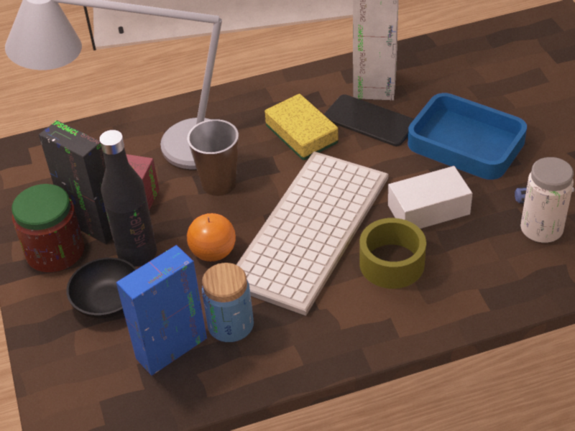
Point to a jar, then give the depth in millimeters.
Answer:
[47,228], 1476 millimeters

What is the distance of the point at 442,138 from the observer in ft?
5.578

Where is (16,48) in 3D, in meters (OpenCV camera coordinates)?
(-0.395, -0.244, 1.515)

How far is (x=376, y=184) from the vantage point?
63.69 inches

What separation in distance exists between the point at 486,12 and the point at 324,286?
2.024 m

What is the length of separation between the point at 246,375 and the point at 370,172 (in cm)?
41.1

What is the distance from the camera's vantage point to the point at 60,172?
1.514 metres

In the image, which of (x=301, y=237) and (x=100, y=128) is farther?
(x=100, y=128)

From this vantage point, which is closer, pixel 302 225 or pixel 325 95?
pixel 302 225

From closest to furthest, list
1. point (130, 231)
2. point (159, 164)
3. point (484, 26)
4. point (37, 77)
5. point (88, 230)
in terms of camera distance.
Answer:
point (130, 231) → point (88, 230) → point (159, 164) → point (484, 26) → point (37, 77)

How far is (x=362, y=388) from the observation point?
140.6 centimetres

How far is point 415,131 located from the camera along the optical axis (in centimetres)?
169.6

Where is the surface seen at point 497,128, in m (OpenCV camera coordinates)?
(0.345, -0.142, 1.710)

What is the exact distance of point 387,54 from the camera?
1.707 meters

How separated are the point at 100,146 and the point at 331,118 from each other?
1.434 feet

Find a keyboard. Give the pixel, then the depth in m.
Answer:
[310,231], 1.552 m

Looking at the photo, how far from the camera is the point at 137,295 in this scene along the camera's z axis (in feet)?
4.236

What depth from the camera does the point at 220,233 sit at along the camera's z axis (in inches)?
59.11

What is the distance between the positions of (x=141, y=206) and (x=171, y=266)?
17.7 centimetres
